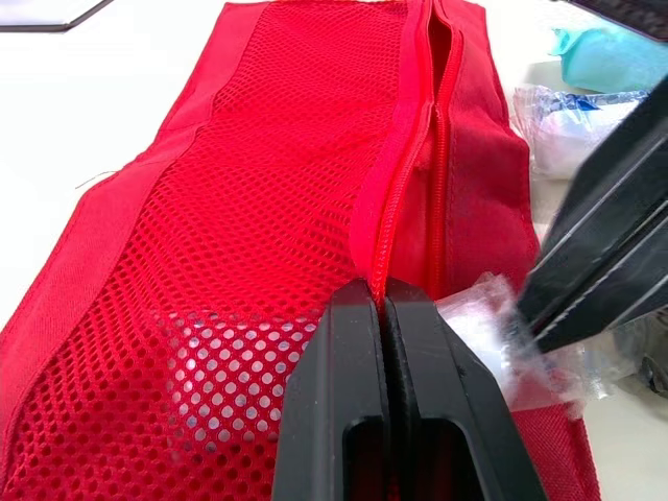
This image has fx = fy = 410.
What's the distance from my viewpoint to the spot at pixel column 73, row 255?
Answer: 0.143 metres
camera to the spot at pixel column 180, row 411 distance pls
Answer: 0.095 metres
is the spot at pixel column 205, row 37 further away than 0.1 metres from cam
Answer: yes
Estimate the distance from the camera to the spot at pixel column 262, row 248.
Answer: 0.126 metres
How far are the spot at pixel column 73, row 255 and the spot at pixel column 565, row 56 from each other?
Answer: 0.235 metres
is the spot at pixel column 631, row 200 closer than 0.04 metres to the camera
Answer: no
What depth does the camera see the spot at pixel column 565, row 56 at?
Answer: 0.198 metres
